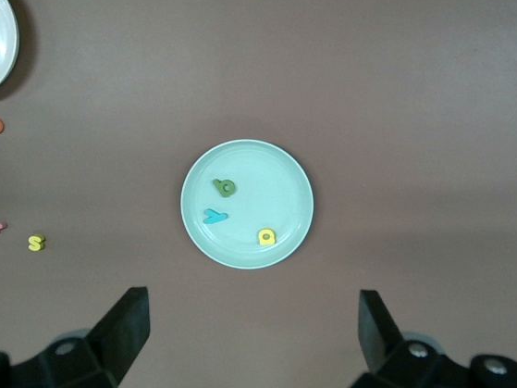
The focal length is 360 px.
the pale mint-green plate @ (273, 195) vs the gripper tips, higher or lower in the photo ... higher
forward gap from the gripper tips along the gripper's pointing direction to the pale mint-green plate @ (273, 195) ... 15 in
